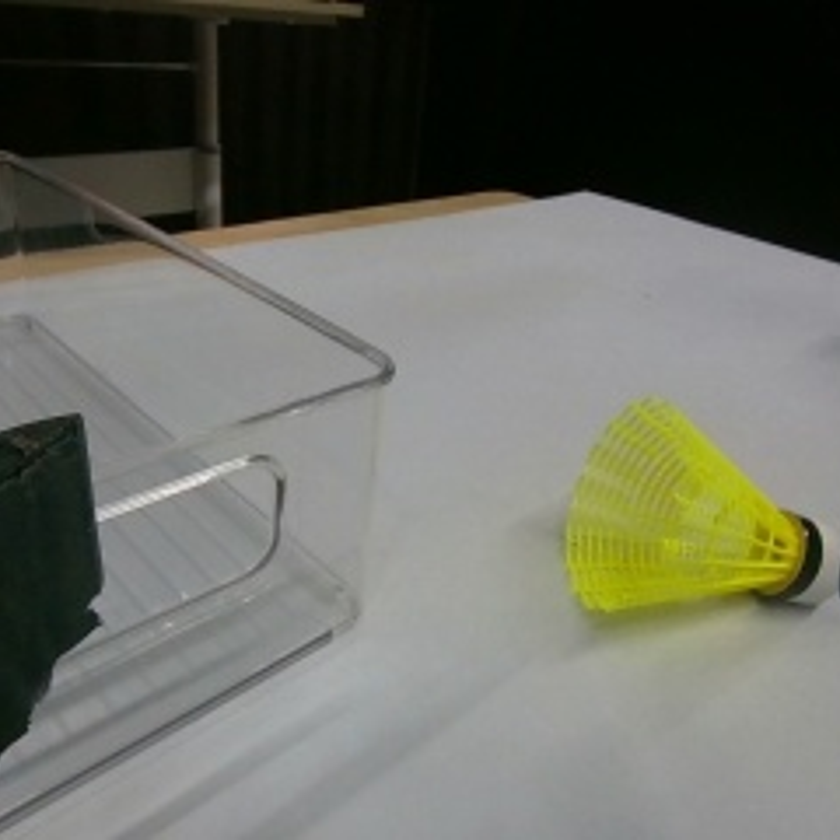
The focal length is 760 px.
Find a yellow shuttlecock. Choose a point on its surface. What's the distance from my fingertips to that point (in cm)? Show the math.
Where the fingertips would meet: at (463, 471), depth ~ 11.4 cm
Yellow shuttlecock: at (680, 533), depth ~ 22.7 cm
Ahead = object depth - fingertip depth = 22.7 - 11.4 = 11.3 cm
Right of the fingertips ~ 7.5 cm
Down from the fingertips ~ 2.6 cm
Total distance = sqrt(ahead**2 + right**2 + down**2) = sqrt(11.3**2 + 7.5**2 + 2.6**2) = 13.8 cm
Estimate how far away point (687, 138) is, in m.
1.231
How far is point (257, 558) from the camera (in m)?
0.184
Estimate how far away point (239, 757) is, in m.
0.174
